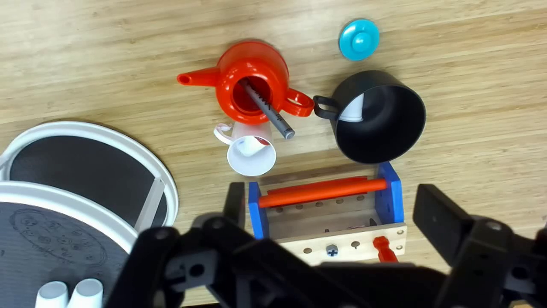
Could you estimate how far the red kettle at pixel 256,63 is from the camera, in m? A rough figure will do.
Close to 0.40 metres.
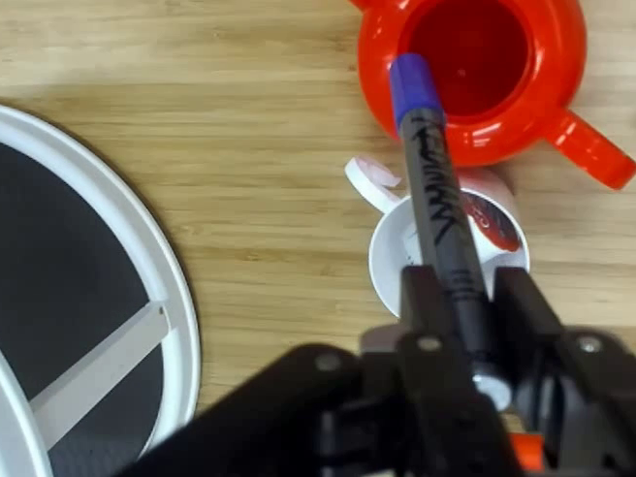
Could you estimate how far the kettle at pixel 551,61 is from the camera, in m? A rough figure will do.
Close to 0.28 metres.
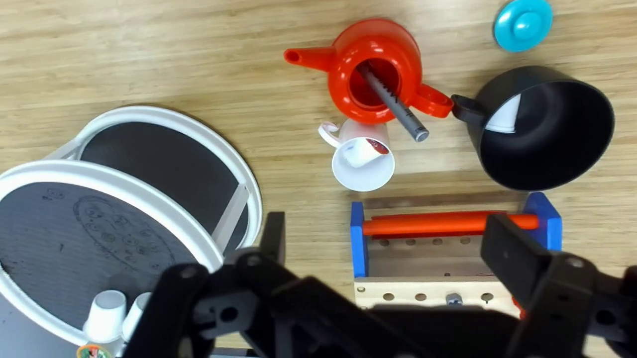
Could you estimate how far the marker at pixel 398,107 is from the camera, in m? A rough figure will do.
Close to 0.36 metres.
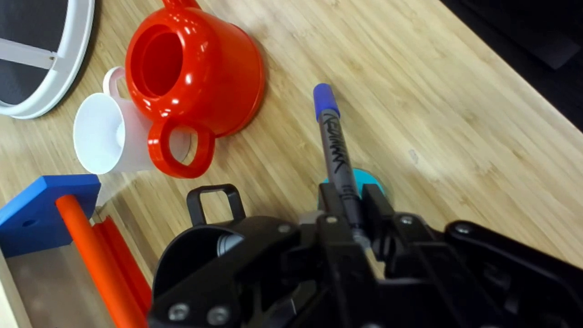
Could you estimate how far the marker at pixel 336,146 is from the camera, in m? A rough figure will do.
Close to 0.19 metres.
